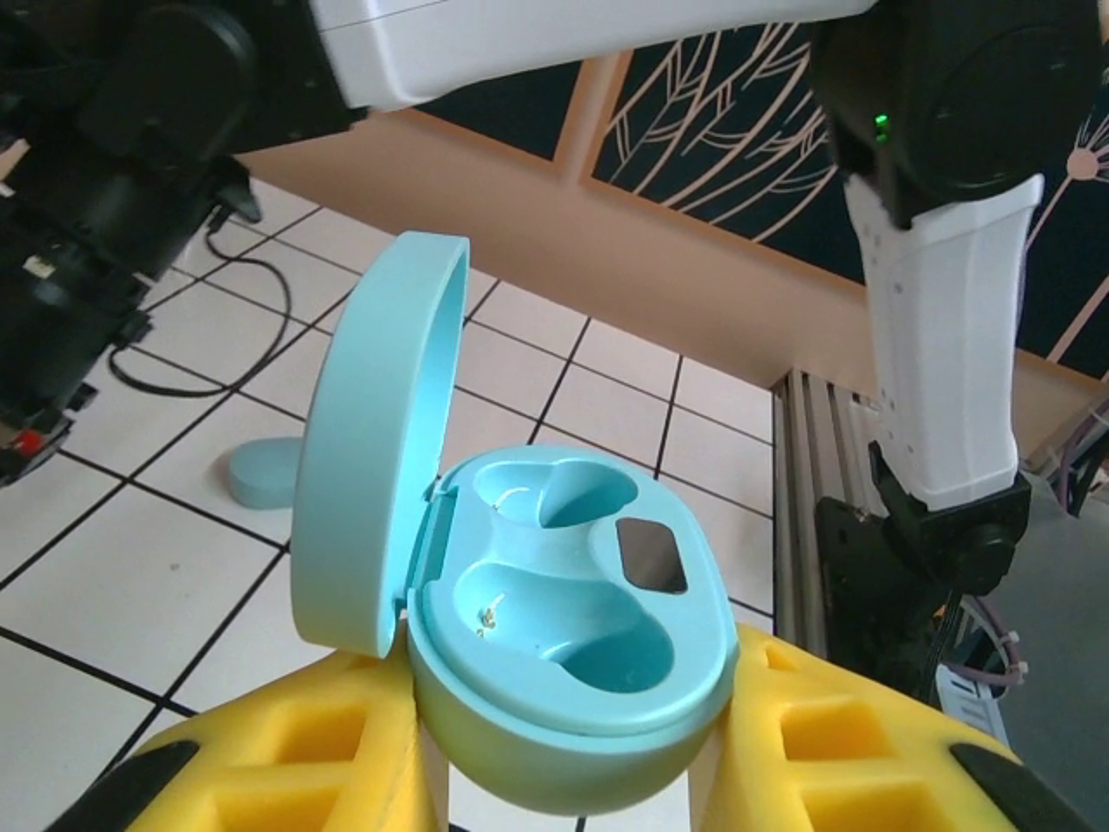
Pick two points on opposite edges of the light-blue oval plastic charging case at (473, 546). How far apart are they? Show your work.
Actual span ≈ 5.5 cm
Edge pixels: (324, 365), (667, 781)
Span in the image = √((667 - 324)² + (781 - 365)²) = 539 px
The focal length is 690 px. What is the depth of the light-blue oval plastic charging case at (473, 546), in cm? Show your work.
Depth = focal length × actual span / span in the image = 690 × 5.5 / 539 = 7.0 cm
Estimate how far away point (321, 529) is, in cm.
6.6
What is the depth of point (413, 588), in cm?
7.9
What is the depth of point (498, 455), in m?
0.10
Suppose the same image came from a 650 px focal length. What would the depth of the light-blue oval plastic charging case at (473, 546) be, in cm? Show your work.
Depth = focal length × actual span / span in the image = 650 × 5.5 / 539 = 6.6 cm
